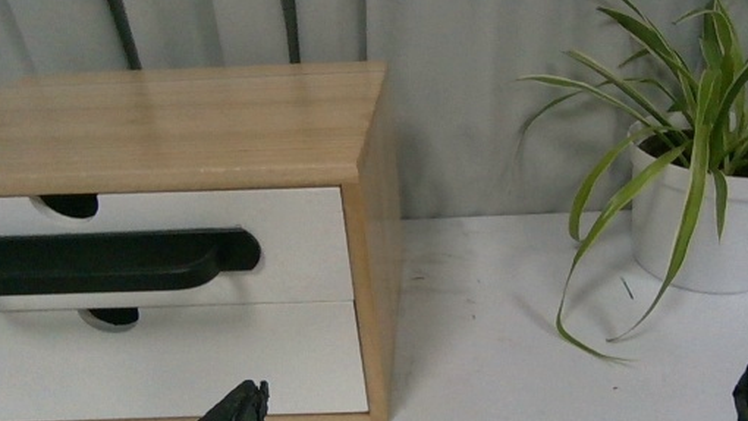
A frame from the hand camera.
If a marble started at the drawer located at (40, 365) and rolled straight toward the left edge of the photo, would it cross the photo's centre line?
no
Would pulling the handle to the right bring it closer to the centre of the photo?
yes
